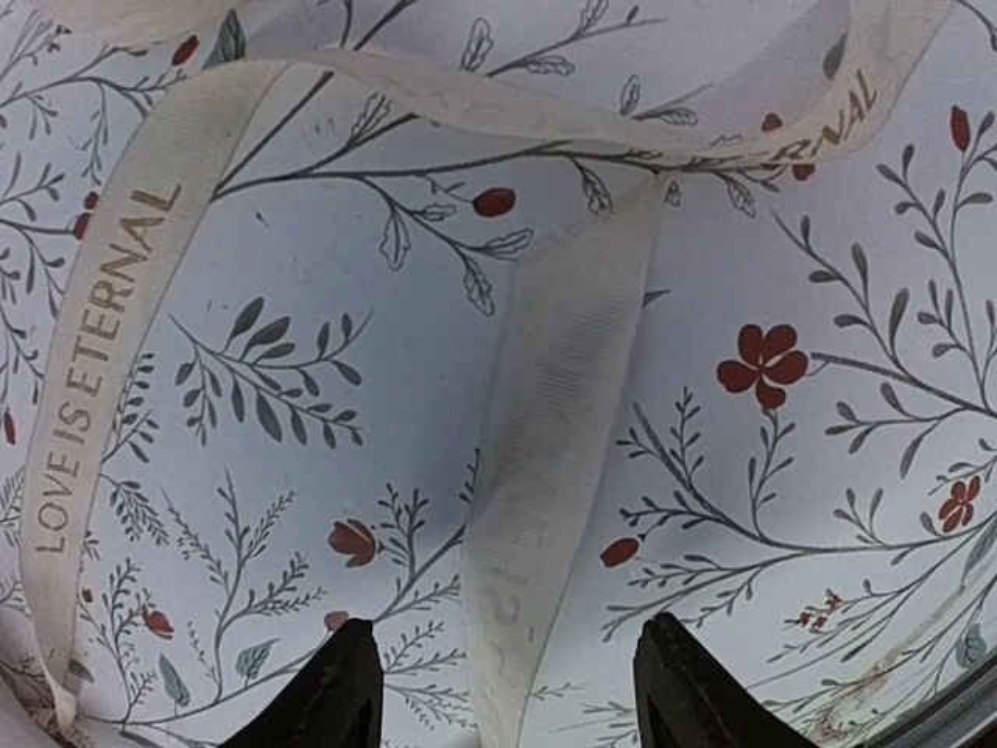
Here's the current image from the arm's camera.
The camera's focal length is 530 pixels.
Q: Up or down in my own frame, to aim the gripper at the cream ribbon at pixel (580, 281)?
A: Up.
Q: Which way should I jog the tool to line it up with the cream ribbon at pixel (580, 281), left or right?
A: Right.
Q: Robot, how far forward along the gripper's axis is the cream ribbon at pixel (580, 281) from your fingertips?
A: ~0.036 m.
